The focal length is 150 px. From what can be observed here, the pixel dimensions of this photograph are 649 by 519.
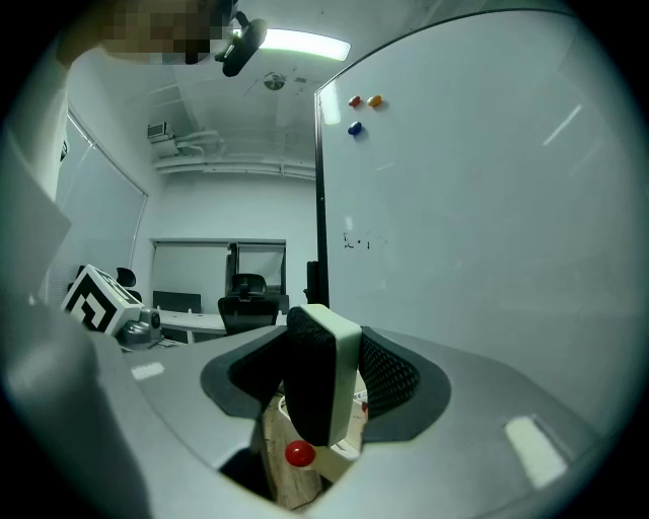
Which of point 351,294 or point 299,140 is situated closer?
point 351,294

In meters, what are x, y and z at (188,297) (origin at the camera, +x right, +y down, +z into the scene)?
(-1.779, 0.548, 1.566)

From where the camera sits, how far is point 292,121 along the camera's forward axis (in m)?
1.915

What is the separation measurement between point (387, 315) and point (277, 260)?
225.1 centimetres

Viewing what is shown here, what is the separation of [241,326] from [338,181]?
1397 mm

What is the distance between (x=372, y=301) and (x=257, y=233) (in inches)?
87.34

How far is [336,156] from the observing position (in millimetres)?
269

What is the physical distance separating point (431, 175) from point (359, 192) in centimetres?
10.4

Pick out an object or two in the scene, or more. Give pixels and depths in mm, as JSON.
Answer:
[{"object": "eraser", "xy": [322, 384], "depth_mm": 84}]

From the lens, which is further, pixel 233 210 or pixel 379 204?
pixel 233 210

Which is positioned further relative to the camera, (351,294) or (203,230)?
(203,230)

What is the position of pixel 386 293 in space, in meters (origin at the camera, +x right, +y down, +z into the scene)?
(0.076, 0.047, 0.178)

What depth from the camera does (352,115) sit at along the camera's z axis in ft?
0.828

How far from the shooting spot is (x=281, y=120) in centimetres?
186.6

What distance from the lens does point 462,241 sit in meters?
0.126

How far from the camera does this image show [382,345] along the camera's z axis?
0.077 m

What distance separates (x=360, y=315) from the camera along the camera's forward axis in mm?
198

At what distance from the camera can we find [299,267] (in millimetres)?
2196
